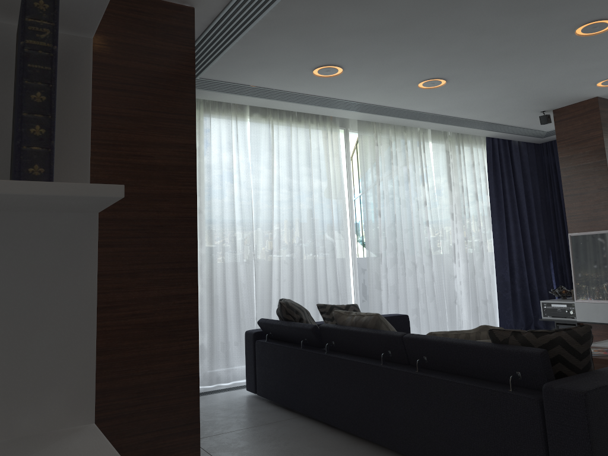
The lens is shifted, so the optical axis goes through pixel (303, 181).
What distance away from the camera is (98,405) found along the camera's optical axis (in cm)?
253

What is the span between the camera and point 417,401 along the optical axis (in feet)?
8.40

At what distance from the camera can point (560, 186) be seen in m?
7.08

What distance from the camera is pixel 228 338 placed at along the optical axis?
468 centimetres

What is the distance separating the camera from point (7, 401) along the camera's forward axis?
79 centimetres

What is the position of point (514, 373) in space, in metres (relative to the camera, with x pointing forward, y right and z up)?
(2.21, 0.89, -0.81)

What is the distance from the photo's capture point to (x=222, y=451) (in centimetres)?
289

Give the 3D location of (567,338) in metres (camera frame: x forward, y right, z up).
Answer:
(2.17, 1.09, -0.65)

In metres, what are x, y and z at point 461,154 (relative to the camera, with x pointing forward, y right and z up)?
(6.62, 1.98, 0.34)

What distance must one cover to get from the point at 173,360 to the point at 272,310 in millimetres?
2227

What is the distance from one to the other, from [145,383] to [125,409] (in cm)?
15

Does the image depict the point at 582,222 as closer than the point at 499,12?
No

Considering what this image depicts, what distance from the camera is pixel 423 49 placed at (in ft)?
12.9

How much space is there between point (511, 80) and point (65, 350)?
4.63 metres

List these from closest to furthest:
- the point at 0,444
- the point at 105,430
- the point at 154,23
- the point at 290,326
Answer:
the point at 0,444, the point at 105,430, the point at 154,23, the point at 290,326

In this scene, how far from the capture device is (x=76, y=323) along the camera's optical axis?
85cm

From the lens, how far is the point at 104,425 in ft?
8.31

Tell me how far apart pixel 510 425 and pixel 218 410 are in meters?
2.28

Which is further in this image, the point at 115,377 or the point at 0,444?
the point at 115,377

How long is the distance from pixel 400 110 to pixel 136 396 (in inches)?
150

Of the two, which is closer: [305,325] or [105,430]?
[105,430]

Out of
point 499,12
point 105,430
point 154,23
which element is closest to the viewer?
point 105,430

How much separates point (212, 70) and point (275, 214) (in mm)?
1629
